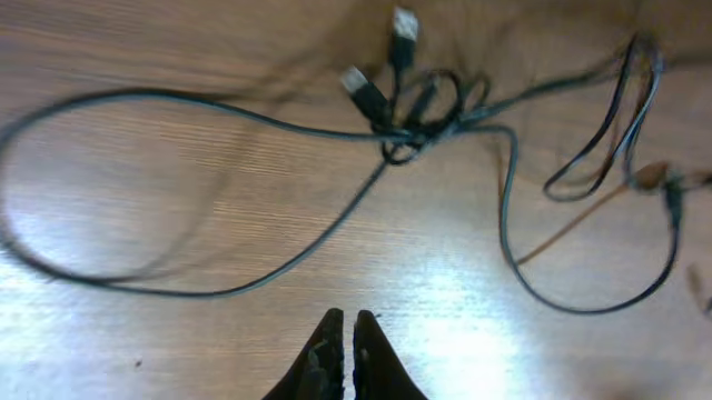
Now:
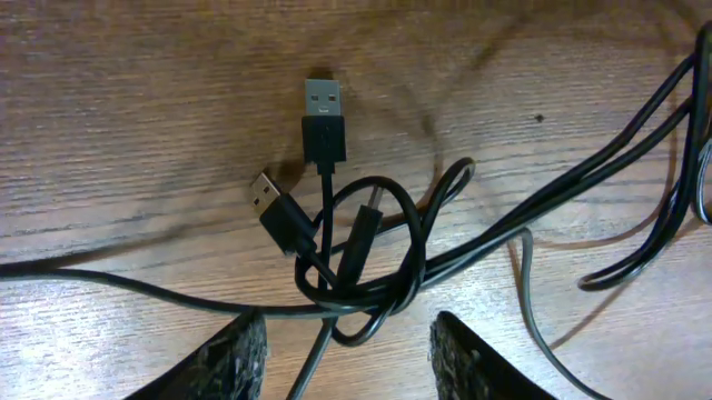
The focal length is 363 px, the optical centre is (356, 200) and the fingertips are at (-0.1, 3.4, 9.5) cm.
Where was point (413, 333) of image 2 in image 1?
[421, 223]
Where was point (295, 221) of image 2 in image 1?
[375, 98]
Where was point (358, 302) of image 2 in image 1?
[415, 130]
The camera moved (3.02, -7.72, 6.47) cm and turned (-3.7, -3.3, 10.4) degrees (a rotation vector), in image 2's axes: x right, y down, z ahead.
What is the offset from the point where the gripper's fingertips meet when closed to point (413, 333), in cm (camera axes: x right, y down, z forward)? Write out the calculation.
Match in image 1: (421, 223)
Lens distortion: small
With the camera's turn undone = (421, 223) rotated by (3.7, 3.3, -10.4) degrees = (444, 186)
Parallax in y = 186 - 333 = -147 px
Pixels from centre = 186 - 200 = -14 px
Depth = (focal length * move down - pixels from centre * move ahead) / parallax = (363 * (-7.72) - (-14) * 6.47) / (-147) = (-2802.36 - (-90.58)) / (-147) = -2711.78 / (-147) = 18.4 cm
Right of the camera = (x - centre x) * depth / focal length = (413 - 356) * 18.4 / 363 = 2.9 cm
Down from the camera = (y - centre y) * depth / focal length = (333 - 200) * 18.4 / 363 = 6.7 cm
From the fingertips = (right, down, depth) - fingertips = (2.9, 6.7, 18.4) - (-0.1, 3.4, 9.5) = (3.0, 3.3, 8.9) cm
Would the fingertips close on that exact spot? no
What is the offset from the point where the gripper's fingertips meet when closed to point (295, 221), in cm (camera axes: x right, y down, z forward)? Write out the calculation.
Match in image 1: (375, 98)
Lens distortion: small
With the camera's turn undone = (375, 98) rotated by (3.7, 3.3, -10.4) degrees = (375, 68)
Parallax in y = 68 - 221 = -153 px
Pixels from centre = 68 - 200 = -132 px
Depth = (focal length * move down - pixels from centre * move ahead) / parallax = (363 * (-7.72) - (-132) * 6.47) / (-153) = (-2802.36 - (-854.04)) / (-153) = -1948.32 / (-153) = 12.7 cm
Right of the camera = (x - centre x) * depth / focal length = (295 - 356) * 12.7 / 363 = -2.1 cm
Down from the camera = (y - centre y) * depth / focal length = (221 - 200) * 12.7 / 363 = 0.7 cm
From the fingertips = (right, down, depth) - fingertips = (-2.1, 0.7, 12.7) - (-0.1, 3.4, 9.5) = (-2.0, -2.7, 3.2) cm
Would the fingertips close on that exact spot? no
